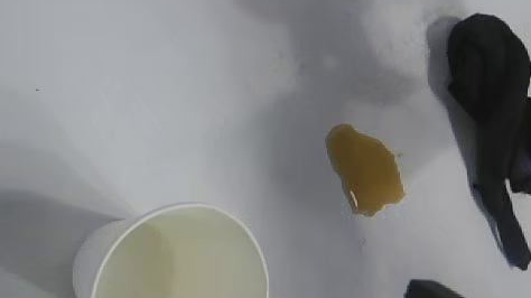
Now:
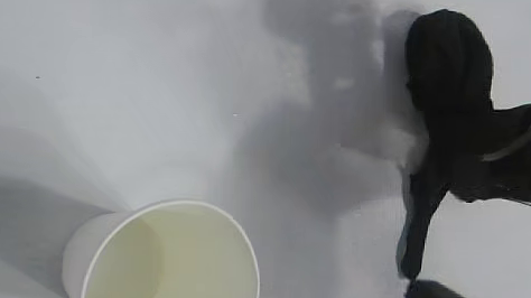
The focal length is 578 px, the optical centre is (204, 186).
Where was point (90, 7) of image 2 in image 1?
[87, 16]
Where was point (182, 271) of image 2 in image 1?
[191, 275]
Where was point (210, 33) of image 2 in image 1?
[208, 35]
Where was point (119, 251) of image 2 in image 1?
[127, 258]
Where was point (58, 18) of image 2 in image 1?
[56, 29]
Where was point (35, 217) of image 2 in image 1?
[42, 229]
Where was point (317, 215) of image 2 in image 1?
[325, 212]
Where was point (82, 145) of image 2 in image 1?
[85, 154]
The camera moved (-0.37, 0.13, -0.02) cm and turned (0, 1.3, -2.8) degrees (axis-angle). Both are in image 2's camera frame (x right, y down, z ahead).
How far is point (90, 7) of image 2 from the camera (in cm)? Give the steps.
Same point in image 1: (87, 16)
Lens distortion: small
With the camera's turn undone = (87, 16) rotated by (0, -1.3, 2.8) degrees = (82, 9)
Shift in x = 82 - 90 = -8 px, too small to triangulate
Estimated depth: about 27.0 cm
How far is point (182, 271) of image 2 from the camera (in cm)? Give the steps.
Same point in image 1: (191, 275)
Lens distortion: small
With the camera's turn undone = (191, 275) rotated by (0, -1.3, 2.8) degrees = (174, 274)
Shift in x = 174 - 182 = -8 px, too small to triangulate
Estimated depth: about 27.3 cm
